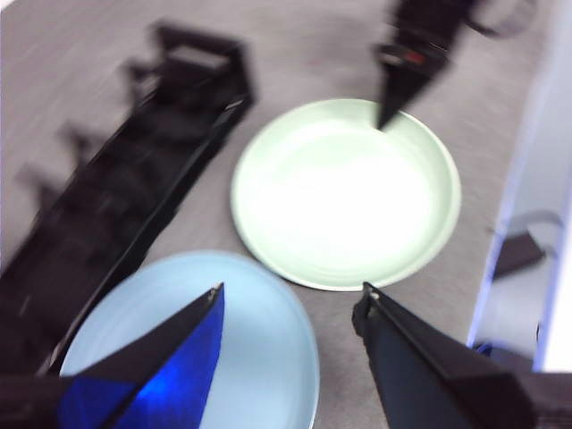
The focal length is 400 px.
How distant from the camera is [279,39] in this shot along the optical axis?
52.7 cm

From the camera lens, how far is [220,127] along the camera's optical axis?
0.43 meters

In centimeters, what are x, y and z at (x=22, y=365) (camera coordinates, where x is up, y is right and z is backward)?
(-12.1, -21.7, -32.7)

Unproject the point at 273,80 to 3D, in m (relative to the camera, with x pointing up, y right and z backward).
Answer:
(0.162, -0.023, -0.490)

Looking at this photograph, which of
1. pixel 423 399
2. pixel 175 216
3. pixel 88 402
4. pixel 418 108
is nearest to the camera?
pixel 88 402

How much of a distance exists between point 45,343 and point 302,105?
1.117ft

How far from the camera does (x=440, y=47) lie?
1.175 feet

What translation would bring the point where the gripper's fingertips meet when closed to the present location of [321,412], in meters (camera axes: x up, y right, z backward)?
(-0.119, 0.021, -0.168)

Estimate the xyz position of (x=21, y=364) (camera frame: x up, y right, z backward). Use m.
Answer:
(-0.120, -0.219, -0.327)

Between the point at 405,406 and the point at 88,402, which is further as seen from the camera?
the point at 405,406

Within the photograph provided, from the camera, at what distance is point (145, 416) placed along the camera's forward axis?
2.87 inches

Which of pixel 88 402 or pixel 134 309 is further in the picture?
pixel 134 309

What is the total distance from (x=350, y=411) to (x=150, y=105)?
1.210 ft

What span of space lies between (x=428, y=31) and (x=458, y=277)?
213 millimetres

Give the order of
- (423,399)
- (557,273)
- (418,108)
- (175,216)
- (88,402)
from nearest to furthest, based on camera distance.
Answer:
(88,402)
(423,399)
(557,273)
(175,216)
(418,108)

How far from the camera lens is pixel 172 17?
1.894 ft

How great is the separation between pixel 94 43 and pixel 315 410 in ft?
1.81

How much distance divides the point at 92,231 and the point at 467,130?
383 millimetres

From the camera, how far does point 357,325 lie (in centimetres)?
31.5

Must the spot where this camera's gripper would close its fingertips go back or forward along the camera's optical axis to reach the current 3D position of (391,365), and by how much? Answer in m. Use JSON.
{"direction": "back", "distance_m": 0.035}

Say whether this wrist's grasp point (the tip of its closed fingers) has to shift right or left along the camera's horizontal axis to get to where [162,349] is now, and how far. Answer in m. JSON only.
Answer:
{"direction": "left", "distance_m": 0.028}

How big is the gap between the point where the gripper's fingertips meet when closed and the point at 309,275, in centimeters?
21.7

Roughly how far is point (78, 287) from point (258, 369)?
18.5 centimetres

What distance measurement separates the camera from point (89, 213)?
389 mm

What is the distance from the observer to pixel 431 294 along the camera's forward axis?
33.7 centimetres

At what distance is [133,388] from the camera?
0.07 metres

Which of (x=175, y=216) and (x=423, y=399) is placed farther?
(x=175, y=216)
